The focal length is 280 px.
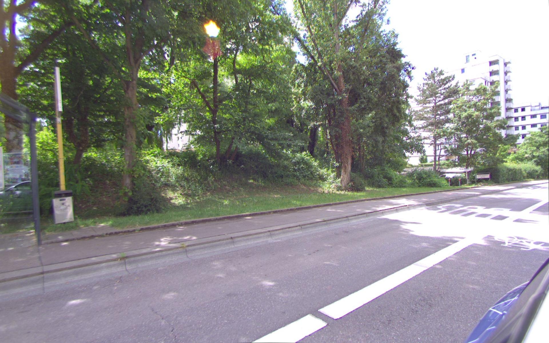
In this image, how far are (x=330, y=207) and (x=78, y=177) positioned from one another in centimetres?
953

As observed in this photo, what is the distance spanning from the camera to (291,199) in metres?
11.4

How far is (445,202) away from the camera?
41.9 ft

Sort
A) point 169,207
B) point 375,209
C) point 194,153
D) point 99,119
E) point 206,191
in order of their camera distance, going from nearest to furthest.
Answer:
point 375,209 → point 169,207 → point 99,119 → point 206,191 → point 194,153

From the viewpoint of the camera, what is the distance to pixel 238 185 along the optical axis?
14.2m

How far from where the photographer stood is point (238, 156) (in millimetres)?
17947

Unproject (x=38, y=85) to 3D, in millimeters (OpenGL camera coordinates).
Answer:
(-6619, 2271, -8083)

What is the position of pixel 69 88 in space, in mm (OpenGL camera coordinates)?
(-6479, 2462, -9119)

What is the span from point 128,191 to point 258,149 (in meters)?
12.3

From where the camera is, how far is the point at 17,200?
317 inches

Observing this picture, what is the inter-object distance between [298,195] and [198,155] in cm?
667

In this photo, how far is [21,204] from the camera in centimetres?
786

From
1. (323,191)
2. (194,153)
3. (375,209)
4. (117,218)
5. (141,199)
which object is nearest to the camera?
(117,218)

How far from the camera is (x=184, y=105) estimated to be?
13.9 meters

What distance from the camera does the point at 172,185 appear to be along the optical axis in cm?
1268

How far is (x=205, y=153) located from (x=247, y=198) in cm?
564

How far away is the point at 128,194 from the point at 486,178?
108 ft

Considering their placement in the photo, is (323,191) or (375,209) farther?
(323,191)

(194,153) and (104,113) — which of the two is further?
(194,153)

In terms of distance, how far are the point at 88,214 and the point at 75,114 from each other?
134 inches

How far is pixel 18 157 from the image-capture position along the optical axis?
11222mm

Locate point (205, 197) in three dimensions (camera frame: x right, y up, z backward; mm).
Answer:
(-2803, -1226, -12174)

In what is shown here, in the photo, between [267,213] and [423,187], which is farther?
[423,187]
